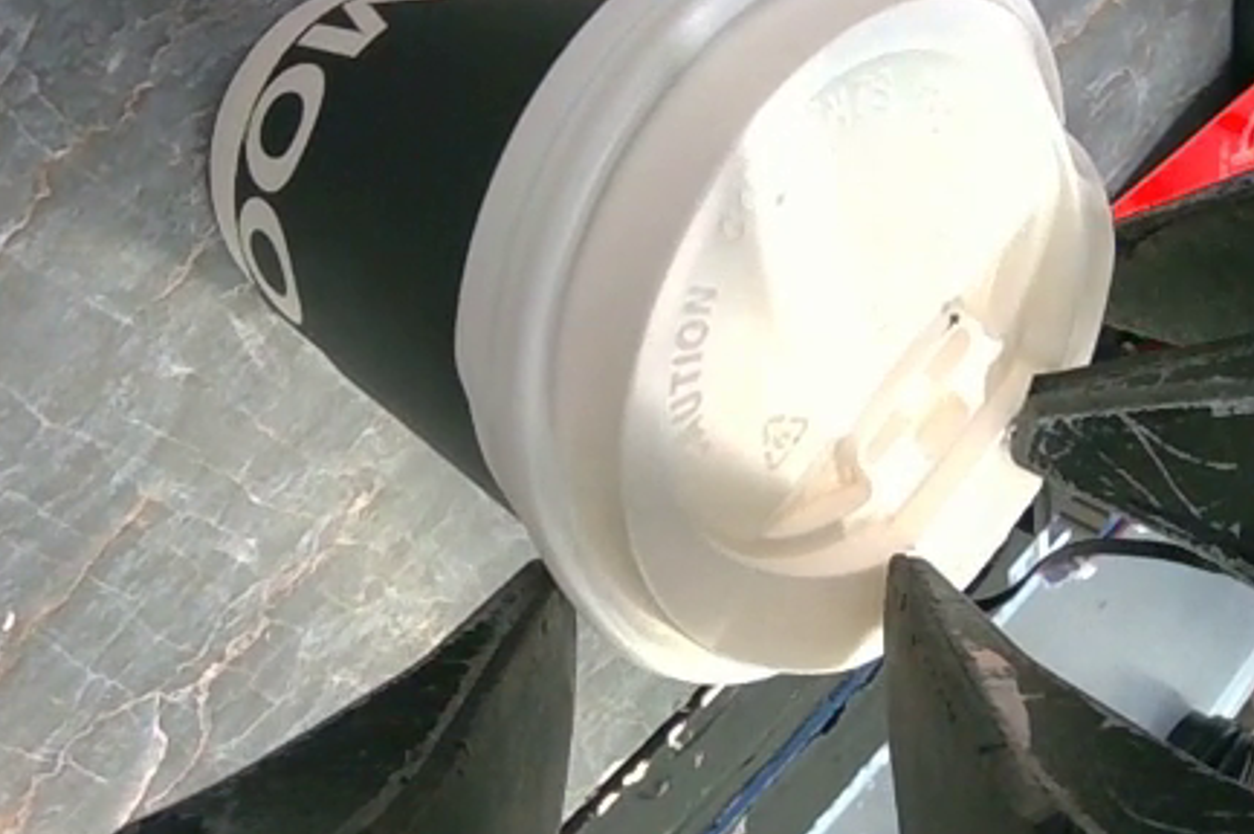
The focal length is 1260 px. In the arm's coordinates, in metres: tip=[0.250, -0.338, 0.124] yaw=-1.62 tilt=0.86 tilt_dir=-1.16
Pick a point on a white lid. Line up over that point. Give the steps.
White lid: pixel (794, 256)
Where the gripper would land: (725, 574)
Offset right in the image ≈ 0.001 m
Offset up in the image ≈ 0.044 m
Image right, in the arm's axes = (cos(yaw), sin(yaw)) = (cos(-1.62), sin(-1.62)) = (-0.049, -0.999)
Image up, in the arm's axes = (-sin(yaw), cos(yaw)) = (0.999, -0.049)
Move = offset right × image right + offset up × image up = 0.001 × (-0.049, -0.999) + 0.044 × (0.999, -0.049) = (0.044, -0.003) m
Goal = tip + move = (0.250, -0.338) + (0.044, -0.003) = (0.294, -0.341) m
Distance to move = √(0.044² + (-0.003)²) = 0.044 m
Lined up to begin with (within 0.02 m)? 0.044 ≥ 0.02, so no
